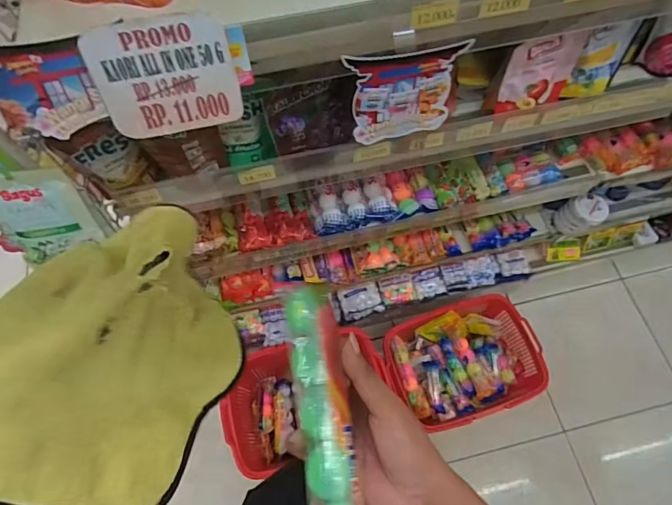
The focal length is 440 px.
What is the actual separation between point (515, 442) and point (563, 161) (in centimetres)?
83.3

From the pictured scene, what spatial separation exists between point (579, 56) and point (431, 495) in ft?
2.057

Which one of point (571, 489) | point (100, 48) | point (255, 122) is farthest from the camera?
point (571, 489)

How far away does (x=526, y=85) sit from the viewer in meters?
0.621

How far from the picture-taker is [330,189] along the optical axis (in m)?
0.840

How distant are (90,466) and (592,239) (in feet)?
4.678

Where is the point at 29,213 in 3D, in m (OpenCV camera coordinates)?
(-0.342, -0.043, 0.492)

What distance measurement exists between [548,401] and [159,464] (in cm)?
127.0

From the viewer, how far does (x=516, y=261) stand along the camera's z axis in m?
1.305

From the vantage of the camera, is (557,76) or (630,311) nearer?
(557,76)

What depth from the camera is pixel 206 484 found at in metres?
1.237

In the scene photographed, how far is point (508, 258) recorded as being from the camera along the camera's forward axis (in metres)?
1.308

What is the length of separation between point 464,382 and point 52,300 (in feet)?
3.567

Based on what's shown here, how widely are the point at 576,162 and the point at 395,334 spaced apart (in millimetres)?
619

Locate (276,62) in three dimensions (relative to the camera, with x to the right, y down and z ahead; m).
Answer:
(-0.063, -0.199, 0.462)

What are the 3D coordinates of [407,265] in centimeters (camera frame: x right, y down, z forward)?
(17.6, 3.2, 108.7)

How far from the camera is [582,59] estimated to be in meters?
0.644

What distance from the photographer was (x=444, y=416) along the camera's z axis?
1.170 meters

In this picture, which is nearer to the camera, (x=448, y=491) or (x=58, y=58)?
(x=448, y=491)

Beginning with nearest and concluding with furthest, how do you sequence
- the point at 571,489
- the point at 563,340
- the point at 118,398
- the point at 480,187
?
the point at 118,398, the point at 480,187, the point at 571,489, the point at 563,340

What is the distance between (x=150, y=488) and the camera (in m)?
0.291

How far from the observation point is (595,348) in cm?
129.3

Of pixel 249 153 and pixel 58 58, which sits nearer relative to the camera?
pixel 58 58
